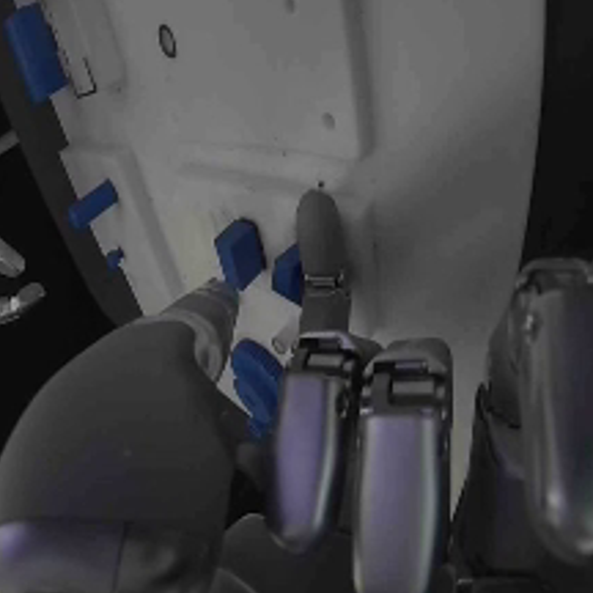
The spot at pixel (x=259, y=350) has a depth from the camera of 244 mm.
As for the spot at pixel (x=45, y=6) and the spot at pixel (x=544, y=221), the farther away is the spot at pixel (x=45, y=6).
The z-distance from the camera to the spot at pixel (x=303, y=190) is 142 mm.
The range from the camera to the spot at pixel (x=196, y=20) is 124 mm.
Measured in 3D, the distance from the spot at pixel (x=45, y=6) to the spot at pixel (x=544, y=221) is 268 mm.
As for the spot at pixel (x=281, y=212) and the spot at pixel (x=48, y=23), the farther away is the spot at pixel (x=48, y=23).
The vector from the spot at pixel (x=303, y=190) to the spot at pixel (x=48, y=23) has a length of 223 mm.
